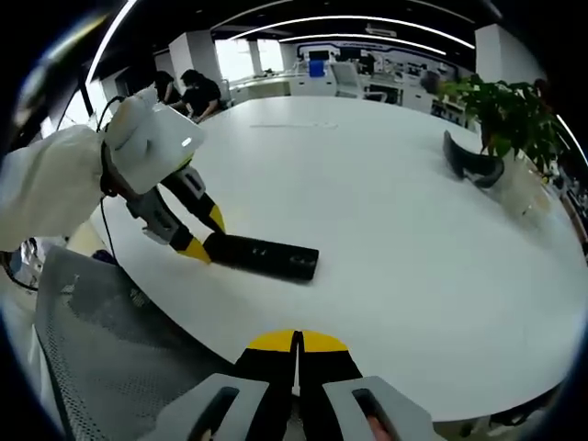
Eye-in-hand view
Of the point at (264, 306) and the point at (236, 152), the one farther from the camera is the point at (236, 152).
Comparing the point at (164, 129) and the point at (344, 246), the more distant object is the point at (344, 246).
The image puts the point at (174, 268) at a depth of 23.4 centimetres.
Of the point at (175, 169) and the point at (329, 90), the one with the larger depth is the point at (329, 90).
